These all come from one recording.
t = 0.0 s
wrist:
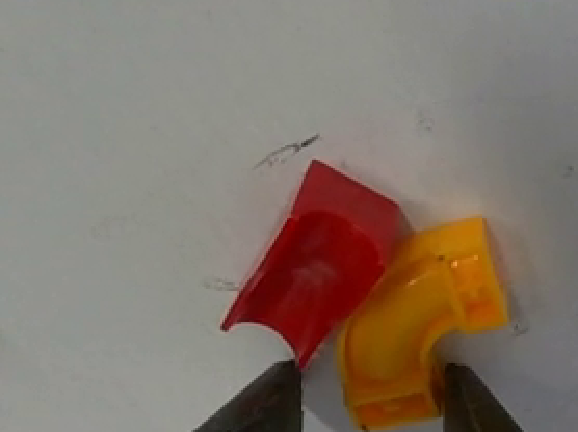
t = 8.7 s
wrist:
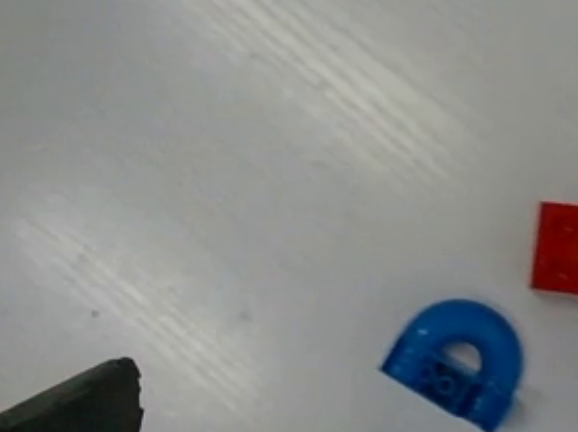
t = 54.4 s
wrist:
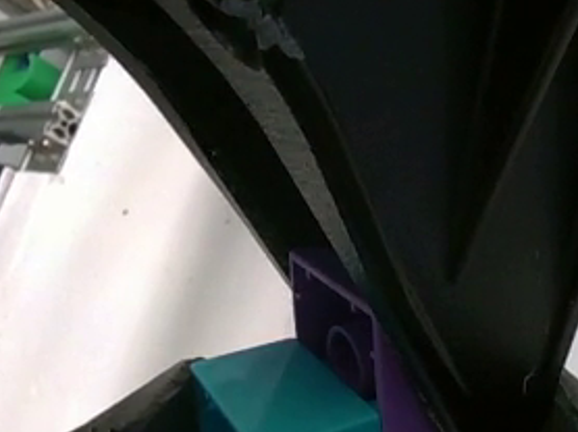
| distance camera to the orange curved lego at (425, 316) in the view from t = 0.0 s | 13 centimetres |
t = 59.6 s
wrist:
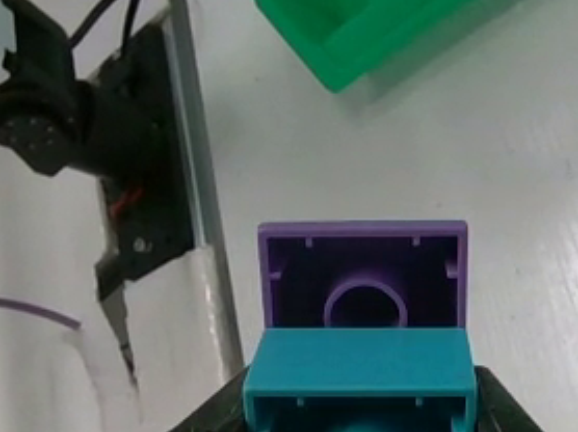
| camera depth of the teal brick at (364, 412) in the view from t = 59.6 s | 11 centimetres |
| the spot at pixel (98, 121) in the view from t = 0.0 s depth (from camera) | 13 centimetres |
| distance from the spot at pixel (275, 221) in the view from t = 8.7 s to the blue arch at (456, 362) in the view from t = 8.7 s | 9 centimetres |
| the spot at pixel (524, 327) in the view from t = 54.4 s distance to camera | 11 centimetres |
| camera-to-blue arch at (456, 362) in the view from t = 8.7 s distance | 29 centimetres |
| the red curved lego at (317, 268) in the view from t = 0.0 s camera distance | 13 centimetres |
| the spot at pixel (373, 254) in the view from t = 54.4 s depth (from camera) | 10 centimetres |
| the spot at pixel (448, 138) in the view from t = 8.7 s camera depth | 31 centimetres |
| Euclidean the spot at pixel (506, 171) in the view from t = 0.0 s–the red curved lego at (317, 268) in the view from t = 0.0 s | 3 centimetres |
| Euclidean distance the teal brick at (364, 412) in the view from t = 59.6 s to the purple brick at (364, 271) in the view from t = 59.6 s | 2 centimetres |
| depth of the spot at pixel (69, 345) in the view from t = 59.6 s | 68 centimetres |
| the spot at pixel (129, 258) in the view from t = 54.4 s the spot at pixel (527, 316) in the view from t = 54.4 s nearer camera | The spot at pixel (527, 316) in the view from t = 54.4 s |
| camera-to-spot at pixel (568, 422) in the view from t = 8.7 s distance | 29 centimetres |
